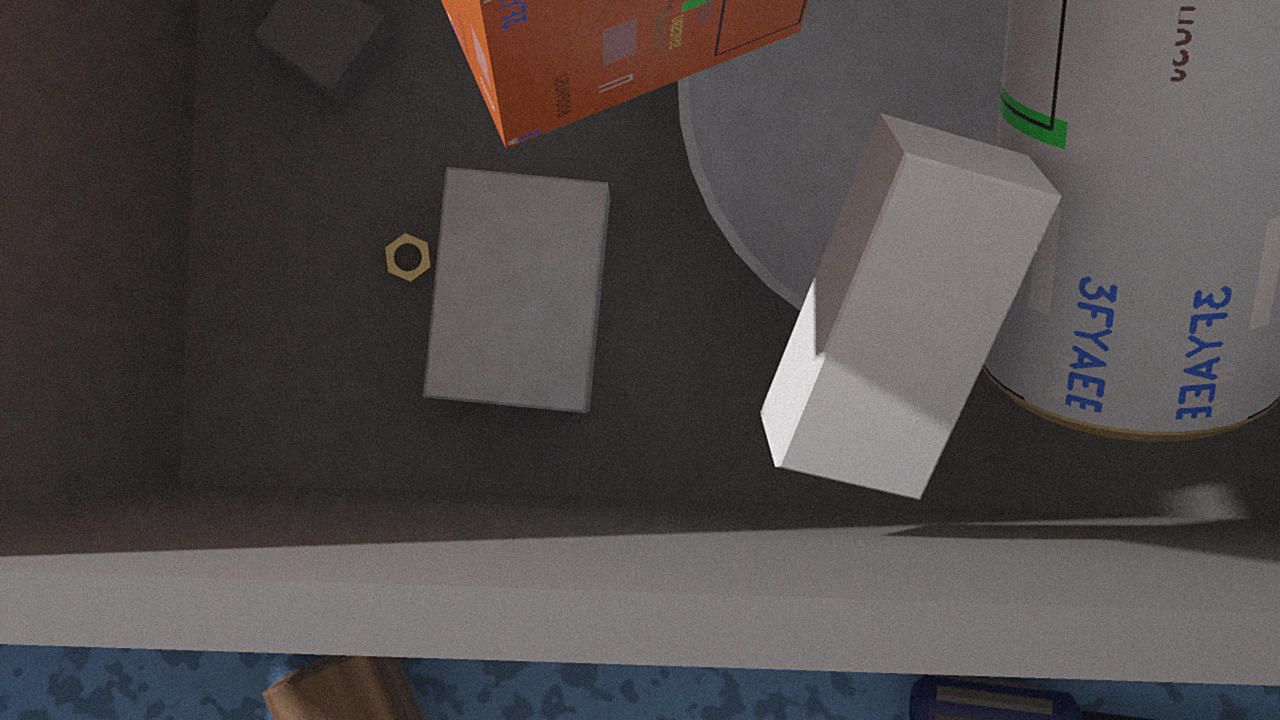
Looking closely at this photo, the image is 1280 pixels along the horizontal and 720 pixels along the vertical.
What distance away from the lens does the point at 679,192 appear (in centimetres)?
47.1

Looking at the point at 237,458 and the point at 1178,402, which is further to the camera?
the point at 237,458

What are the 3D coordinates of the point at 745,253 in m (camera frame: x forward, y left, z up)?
(0.420, -0.029, 0.029)

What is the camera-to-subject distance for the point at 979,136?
1.534 feet

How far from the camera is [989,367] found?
380mm

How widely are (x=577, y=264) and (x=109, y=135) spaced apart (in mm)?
129

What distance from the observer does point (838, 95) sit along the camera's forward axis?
1.535 ft

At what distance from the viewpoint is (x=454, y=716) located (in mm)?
471

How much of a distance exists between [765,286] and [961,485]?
3.37 inches

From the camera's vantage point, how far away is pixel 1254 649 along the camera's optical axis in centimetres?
25.2

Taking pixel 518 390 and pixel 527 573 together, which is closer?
pixel 527 573

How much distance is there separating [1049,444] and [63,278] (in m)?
0.287

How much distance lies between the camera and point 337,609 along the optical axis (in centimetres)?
25.2

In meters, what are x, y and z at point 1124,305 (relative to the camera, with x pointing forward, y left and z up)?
(0.342, -0.108, 0.012)

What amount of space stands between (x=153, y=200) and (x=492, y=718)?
0.185 metres

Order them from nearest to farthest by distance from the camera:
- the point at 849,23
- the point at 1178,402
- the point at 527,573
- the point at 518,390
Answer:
the point at 527,573 < the point at 1178,402 < the point at 518,390 < the point at 849,23

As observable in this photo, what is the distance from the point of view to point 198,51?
0.472 meters
